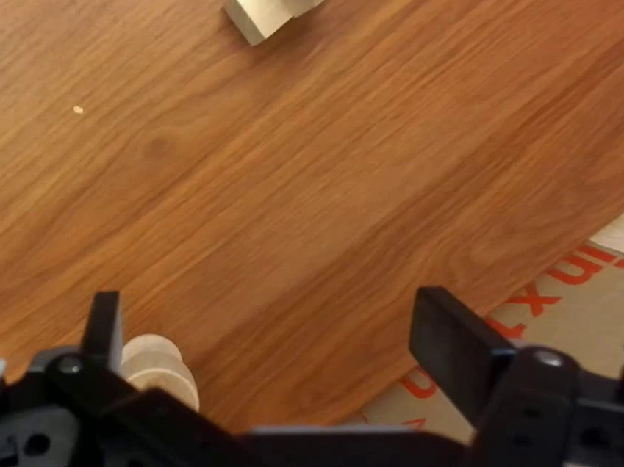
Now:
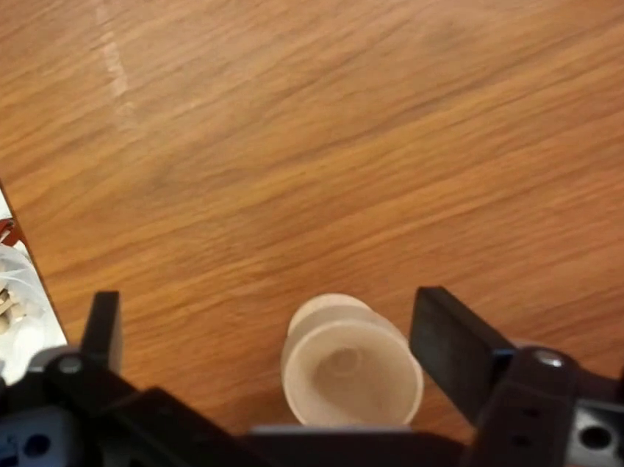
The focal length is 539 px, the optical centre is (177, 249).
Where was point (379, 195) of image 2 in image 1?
[147, 262]
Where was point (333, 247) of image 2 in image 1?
[128, 304]
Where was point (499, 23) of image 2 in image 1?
[187, 133]
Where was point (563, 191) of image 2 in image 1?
[258, 229]
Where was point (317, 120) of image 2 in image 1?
[89, 223]
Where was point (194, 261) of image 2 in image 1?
[34, 343]
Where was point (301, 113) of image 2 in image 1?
[77, 221]
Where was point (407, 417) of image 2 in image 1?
hidden
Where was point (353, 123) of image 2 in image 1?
[115, 219]
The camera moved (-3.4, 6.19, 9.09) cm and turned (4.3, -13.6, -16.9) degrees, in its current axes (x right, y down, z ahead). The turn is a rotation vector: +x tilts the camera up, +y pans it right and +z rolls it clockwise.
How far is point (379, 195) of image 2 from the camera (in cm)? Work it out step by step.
In image 1: (147, 262)
Lens distortion: small
With the camera's turn undone = (147, 262) rotated by (-4.3, 13.6, 16.9) degrees = (266, 312)
Shift in y = 312 − 195 = 117 px
Pixels from centre = 312 − 249 = 63 px
Depth = (focal length × move down − pixels from centre × move ahead) ÷ shift = (539 × 6.19 − 63 × 9.09) ÷ 117 = (3336.41 − 572.67) ÷ 117 = 2763.74 ÷ 117 = 23.6 cm
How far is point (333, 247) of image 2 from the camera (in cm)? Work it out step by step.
In image 1: (128, 304)
Lens distortion: small
With the camera's turn undone = (128, 304) rotated by (-4.3, 13.6, 16.9) degrees = (235, 347)
Shift in y = 347 − 247 = 100 px
Pixels from centre = 347 − 249 = 98 px
Depth = (focal length × move down − pixels from centre × move ahead) ÷ shift = (539 × 6.19 − 98 × 9.09) ÷ 100 = (3336.41 − 890.82) ÷ 100 = 2445.59 ÷ 100 = 24.5 cm
